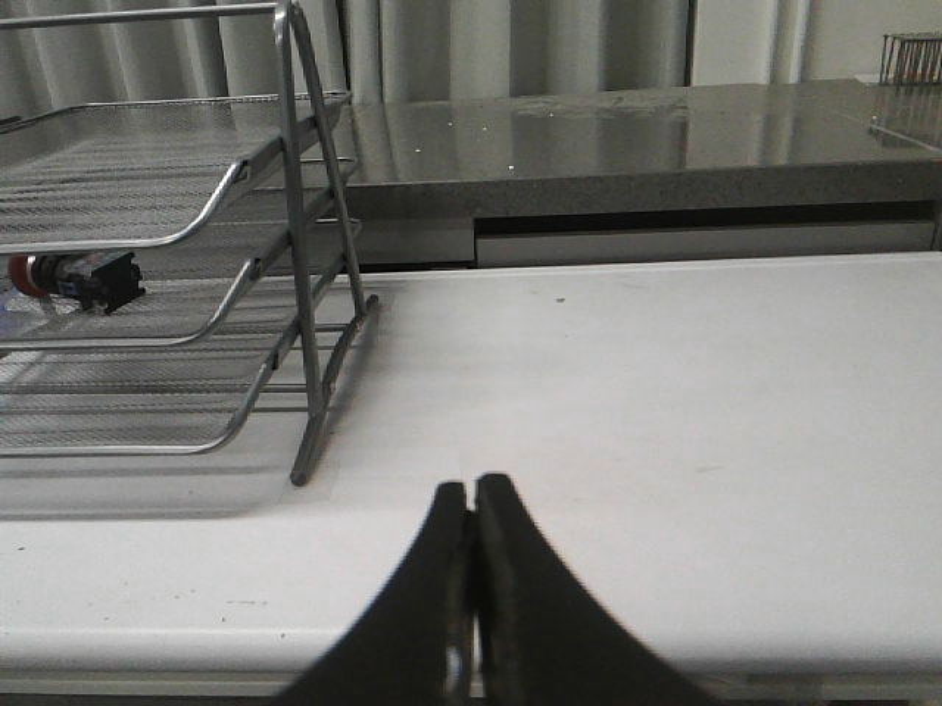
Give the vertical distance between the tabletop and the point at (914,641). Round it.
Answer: 0 inches
